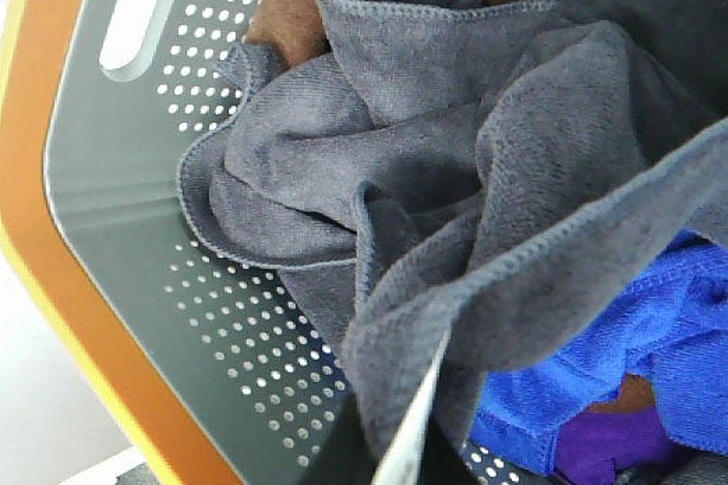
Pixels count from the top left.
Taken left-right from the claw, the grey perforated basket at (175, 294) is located 3.7 inches left.
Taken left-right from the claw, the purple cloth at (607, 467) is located 4.6 inches right.
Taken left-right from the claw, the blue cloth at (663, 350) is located 4.6 inches right.
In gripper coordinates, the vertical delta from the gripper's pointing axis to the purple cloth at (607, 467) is 5.8 inches down.
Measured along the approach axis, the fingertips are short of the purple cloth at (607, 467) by 7.3 inches.
